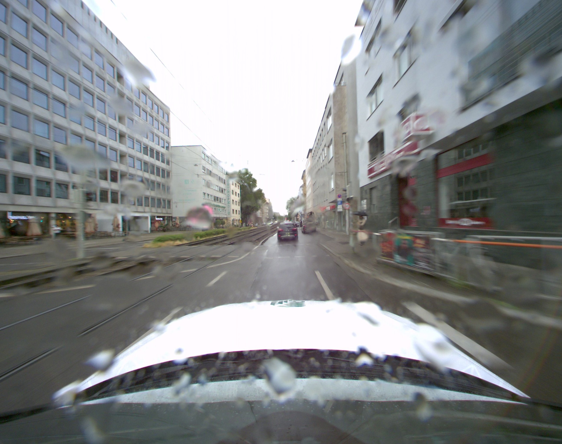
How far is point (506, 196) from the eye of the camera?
5.73m

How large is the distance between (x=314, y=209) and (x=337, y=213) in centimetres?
2426

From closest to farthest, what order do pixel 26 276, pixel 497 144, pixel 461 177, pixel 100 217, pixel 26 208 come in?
pixel 497 144 → pixel 26 276 → pixel 461 177 → pixel 26 208 → pixel 100 217

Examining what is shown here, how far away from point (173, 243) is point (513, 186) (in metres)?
17.2

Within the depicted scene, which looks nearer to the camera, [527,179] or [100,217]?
[527,179]

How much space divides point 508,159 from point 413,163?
14.9 feet

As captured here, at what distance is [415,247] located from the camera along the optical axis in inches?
204

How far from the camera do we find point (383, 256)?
20.6 feet

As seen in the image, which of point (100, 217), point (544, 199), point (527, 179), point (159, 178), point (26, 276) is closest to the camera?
point (544, 199)

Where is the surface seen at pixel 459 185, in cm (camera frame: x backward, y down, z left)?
(-1352, -227, -1122)

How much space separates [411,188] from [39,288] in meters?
13.8

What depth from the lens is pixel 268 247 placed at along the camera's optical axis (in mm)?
12247

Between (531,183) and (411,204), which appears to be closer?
(531,183)

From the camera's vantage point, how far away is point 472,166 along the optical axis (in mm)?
6959

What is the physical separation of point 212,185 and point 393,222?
52.2 m

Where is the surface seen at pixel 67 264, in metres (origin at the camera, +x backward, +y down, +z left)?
(-8.01, 1.64, 8.27)

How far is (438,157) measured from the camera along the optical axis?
8.56 meters

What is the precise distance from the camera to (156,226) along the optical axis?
44150mm

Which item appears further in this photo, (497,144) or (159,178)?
(159,178)

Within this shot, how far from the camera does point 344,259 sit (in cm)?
753

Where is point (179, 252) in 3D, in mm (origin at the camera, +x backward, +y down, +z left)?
(-10596, 1590, 5332)

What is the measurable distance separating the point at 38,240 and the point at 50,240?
10.6 feet

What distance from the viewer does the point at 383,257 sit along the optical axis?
632 cm
